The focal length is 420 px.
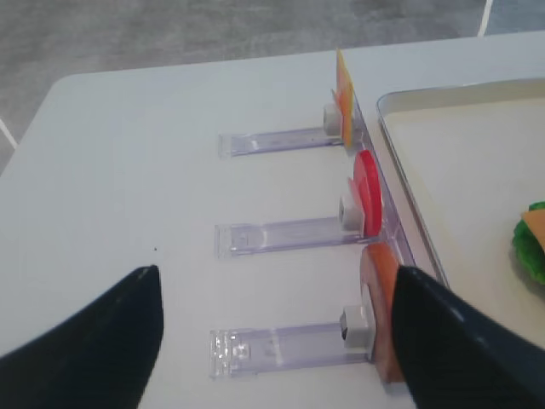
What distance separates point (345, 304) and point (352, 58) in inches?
16.45

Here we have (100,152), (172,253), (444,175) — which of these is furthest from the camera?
(100,152)

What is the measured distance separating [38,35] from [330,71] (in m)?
2.579

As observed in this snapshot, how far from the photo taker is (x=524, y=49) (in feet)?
2.007

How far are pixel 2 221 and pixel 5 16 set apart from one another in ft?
9.984

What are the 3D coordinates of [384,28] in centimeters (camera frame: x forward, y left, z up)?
(210.8, -55.7, 78.8)

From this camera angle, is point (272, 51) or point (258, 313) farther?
point (272, 51)

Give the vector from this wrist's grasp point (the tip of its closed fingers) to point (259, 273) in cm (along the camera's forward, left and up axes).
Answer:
(26.7, 1.4, -5.4)

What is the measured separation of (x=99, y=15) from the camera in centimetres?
265.4

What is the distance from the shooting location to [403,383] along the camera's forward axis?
31.2 centimetres

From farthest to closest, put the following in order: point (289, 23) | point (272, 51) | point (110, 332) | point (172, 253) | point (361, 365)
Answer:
point (289, 23)
point (272, 51)
point (172, 253)
point (361, 365)
point (110, 332)

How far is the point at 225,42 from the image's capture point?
2215 millimetres

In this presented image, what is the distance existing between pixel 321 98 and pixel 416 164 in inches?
6.68

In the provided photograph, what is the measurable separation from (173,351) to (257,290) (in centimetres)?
8.6

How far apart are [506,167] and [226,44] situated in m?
1.950

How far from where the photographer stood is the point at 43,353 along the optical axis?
74 mm

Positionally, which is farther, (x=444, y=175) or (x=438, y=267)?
(x=444, y=175)

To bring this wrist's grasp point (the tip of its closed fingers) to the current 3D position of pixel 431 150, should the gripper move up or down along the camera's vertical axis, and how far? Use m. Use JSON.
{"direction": "up", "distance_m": 0.069}

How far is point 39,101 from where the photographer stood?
2.282 feet

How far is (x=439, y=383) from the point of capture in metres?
0.089

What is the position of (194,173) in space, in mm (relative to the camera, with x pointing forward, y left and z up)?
(493, 93, 15)

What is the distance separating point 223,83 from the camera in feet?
2.062

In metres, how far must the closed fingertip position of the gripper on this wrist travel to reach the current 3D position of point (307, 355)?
0.237

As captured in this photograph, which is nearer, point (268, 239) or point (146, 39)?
point (268, 239)

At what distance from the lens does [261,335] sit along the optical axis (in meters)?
0.346

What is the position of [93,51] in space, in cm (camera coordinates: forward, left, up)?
(232.8, 99.7, 74.2)

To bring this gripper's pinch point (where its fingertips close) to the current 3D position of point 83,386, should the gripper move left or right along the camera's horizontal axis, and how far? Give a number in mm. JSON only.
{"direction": "left", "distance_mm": 35}
